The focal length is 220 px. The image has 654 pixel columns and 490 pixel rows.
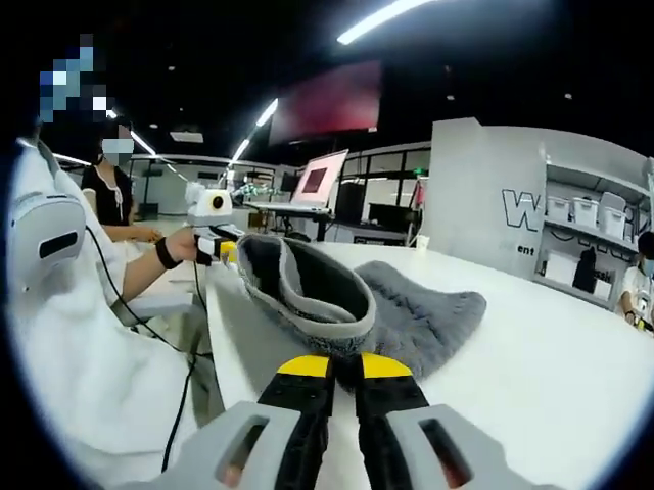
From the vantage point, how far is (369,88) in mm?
597

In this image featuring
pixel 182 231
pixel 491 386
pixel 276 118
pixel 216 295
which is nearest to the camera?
pixel 491 386

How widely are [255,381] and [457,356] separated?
198mm

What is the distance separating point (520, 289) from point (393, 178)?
154.58 inches

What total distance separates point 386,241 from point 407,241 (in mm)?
315

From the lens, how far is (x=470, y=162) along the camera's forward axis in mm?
2233

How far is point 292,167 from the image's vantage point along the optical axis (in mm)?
5499

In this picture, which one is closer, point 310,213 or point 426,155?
point 310,213

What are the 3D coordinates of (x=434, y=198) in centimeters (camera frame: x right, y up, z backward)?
(129.3, 76.4, -266.7)

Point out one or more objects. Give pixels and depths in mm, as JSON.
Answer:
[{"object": "towel", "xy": [424, 316], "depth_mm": 224}]

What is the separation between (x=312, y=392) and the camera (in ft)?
0.225

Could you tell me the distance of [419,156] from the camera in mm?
3559

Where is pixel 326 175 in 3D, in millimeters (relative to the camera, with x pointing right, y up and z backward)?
(-52, 314, -809)

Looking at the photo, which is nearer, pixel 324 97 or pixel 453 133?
pixel 324 97

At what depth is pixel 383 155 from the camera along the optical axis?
4235 mm

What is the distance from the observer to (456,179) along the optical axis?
2423mm

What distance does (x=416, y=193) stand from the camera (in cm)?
267.8

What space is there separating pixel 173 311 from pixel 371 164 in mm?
4814
